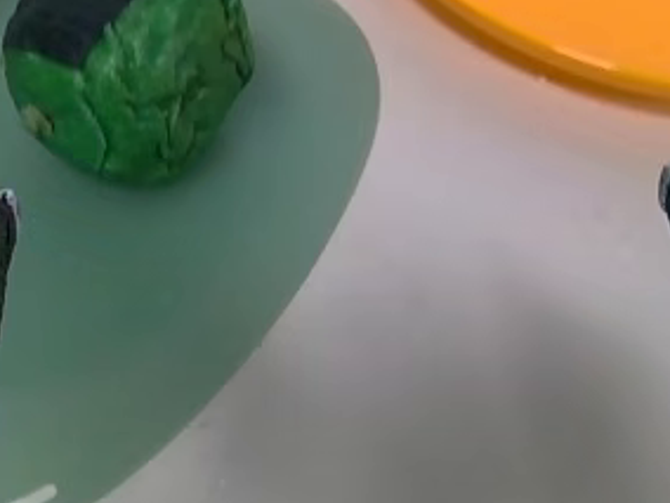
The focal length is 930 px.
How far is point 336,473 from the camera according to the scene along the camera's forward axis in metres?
0.189

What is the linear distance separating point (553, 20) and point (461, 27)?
0.030 metres

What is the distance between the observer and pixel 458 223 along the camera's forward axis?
232 mm

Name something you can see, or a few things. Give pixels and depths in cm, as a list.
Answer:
- green chunk (133, 48): 19.5 cm

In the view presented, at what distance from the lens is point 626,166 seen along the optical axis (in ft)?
0.829

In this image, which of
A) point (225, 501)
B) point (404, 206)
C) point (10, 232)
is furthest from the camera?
point (404, 206)

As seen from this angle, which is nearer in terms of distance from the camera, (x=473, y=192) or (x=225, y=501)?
(x=225, y=501)

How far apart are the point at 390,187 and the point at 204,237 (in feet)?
0.164

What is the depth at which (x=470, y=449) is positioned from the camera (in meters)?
0.195

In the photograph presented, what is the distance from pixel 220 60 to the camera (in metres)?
0.216

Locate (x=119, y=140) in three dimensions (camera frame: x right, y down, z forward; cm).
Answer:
(-4.9, -2.5, 20.6)

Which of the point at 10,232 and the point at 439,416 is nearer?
the point at 10,232

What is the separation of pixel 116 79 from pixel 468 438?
0.344 ft

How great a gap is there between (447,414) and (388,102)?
0.093 meters

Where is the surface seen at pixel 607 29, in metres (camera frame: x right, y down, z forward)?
(0.083, -0.068, 0.286)

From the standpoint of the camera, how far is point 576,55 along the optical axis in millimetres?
261

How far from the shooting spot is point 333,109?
250 mm

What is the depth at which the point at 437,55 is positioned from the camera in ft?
0.889
